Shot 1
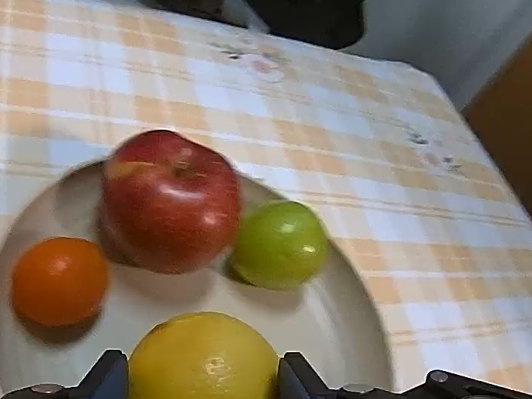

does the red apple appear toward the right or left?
left
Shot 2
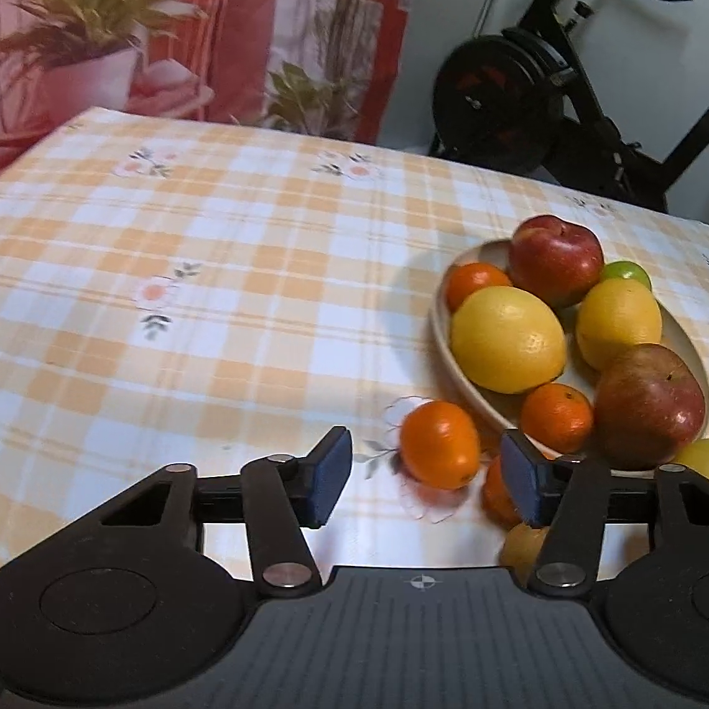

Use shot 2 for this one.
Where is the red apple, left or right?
right
